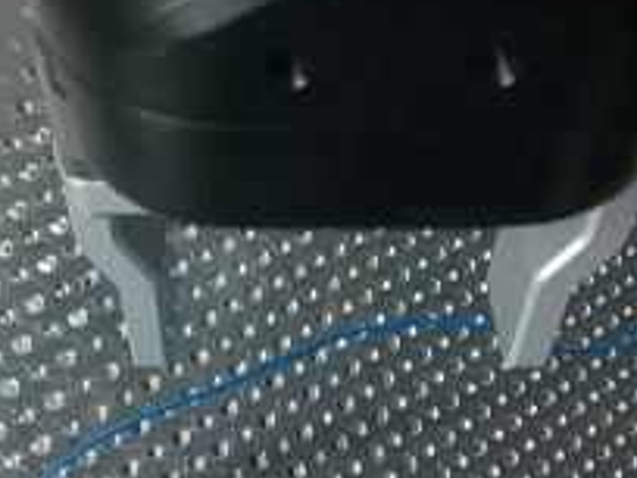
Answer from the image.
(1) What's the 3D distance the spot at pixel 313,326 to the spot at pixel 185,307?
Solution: 2.7 inches
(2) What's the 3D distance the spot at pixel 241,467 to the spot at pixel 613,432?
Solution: 9.0 inches
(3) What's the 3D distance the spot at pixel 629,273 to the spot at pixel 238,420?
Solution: 10.9 inches
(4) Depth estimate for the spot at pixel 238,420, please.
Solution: 17.4 inches
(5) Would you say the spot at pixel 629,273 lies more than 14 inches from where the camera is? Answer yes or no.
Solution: yes
